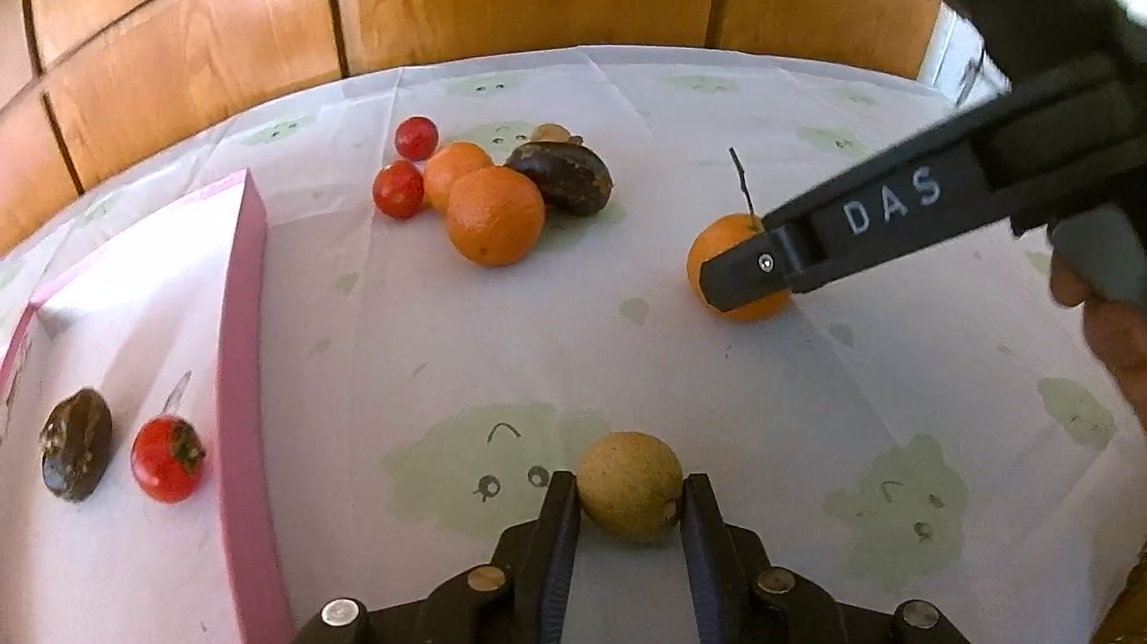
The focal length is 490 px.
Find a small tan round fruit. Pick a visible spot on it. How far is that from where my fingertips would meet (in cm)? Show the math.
Where the fingertips would meet: at (626, 484), depth ≈ 13.1 cm
Small tan round fruit: at (629, 476), depth ≈ 10.5 cm
Ahead = object depth - fingertip depth = 10.5 - 13.1 = -2.6 cm
Right of the fingertips ≈ 0.1 cm
Down from the fingertips ≈ -0.8 cm
Straight-line distance = √(ahead² + right² + down²) = √((-2.6)² + 0.1² + (-0.8)²) = 2.7 cm
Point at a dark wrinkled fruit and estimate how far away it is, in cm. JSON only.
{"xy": [572, 177], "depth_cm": 18.6}
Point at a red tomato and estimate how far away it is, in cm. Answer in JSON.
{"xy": [396, 187], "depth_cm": 19.2}
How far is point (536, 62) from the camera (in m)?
0.358
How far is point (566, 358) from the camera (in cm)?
16.2
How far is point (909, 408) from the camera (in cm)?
16.2
